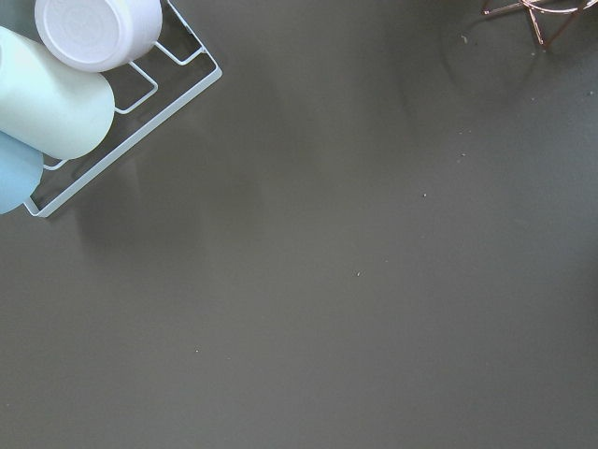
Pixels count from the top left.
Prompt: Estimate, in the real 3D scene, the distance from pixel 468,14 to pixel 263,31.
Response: approximately 189 millimeters

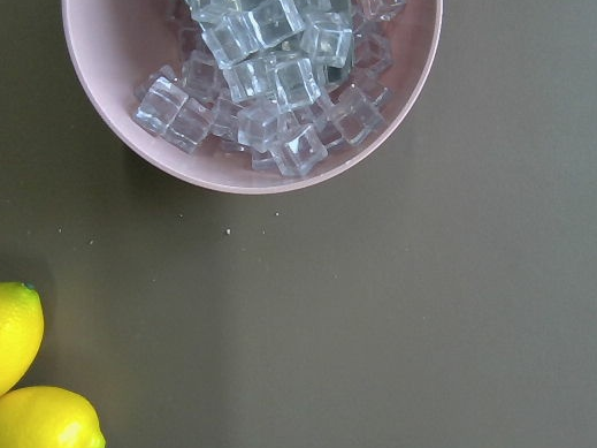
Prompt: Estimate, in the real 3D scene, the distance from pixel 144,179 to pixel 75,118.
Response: approximately 65 millimeters

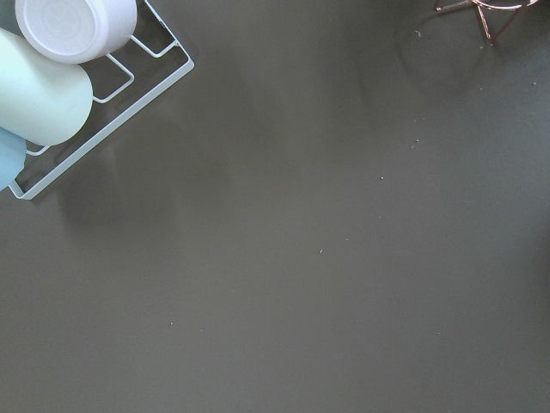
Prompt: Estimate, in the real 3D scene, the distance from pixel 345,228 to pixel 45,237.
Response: approximately 307 millimeters

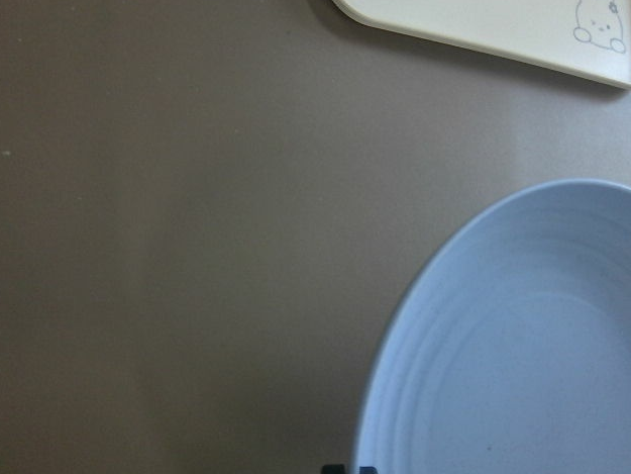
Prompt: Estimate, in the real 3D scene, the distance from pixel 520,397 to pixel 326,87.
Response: approximately 195 millimeters

